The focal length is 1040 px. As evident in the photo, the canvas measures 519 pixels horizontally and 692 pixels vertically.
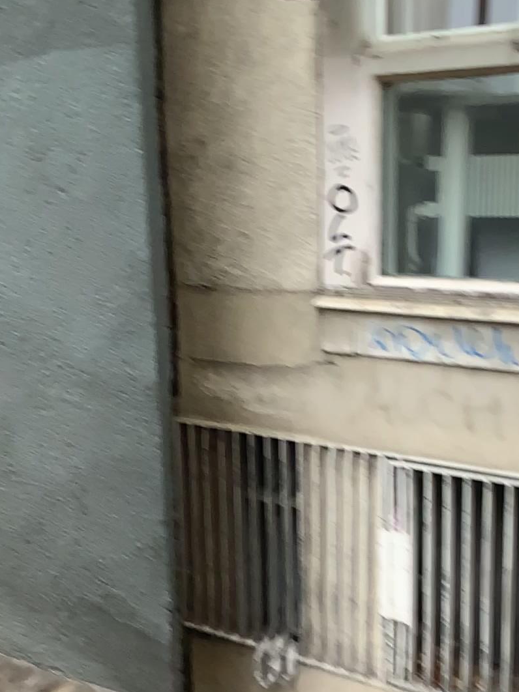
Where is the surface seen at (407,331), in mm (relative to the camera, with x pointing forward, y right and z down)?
(2381, 339, -32)

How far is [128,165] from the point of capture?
2.77 m

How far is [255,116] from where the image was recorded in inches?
101

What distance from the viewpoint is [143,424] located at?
9.57 ft

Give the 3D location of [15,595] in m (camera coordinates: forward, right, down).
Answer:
(3.53, -0.83, 0.85)

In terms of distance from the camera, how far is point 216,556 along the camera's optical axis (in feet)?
9.42

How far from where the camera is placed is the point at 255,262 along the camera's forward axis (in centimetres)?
264

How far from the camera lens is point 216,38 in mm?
2609

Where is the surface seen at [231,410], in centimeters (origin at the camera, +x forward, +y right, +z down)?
(276, -7, 17)

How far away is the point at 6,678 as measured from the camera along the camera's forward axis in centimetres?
345

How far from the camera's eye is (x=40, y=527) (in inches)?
132

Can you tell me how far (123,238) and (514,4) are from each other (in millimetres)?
1153

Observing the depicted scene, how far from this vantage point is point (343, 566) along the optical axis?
2.60 metres
